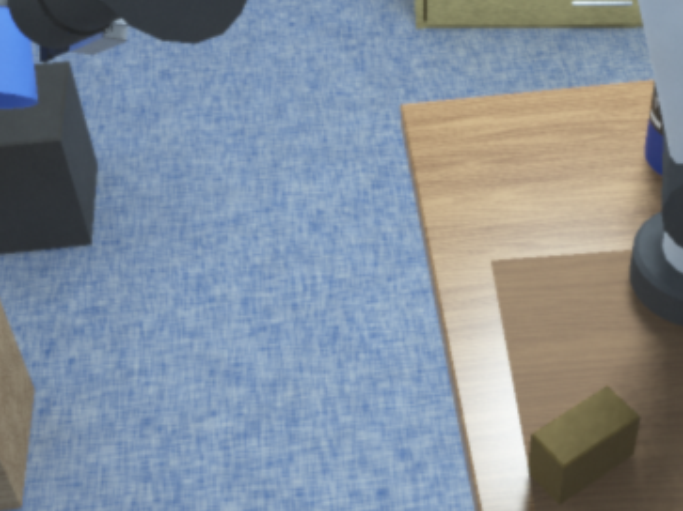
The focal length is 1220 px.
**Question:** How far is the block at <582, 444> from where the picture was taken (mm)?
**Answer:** around 779 mm

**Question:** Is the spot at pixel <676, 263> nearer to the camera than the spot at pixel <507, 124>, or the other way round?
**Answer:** the spot at pixel <676, 263>

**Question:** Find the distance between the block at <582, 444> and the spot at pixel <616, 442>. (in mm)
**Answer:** around 30 mm

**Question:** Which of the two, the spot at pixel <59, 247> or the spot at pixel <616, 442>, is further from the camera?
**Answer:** the spot at pixel <59, 247>

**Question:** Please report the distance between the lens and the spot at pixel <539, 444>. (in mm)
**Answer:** around 784 mm

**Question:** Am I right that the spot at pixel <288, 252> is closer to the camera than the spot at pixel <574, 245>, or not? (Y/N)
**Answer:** N

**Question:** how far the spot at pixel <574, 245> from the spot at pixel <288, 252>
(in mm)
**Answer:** around 1104 mm

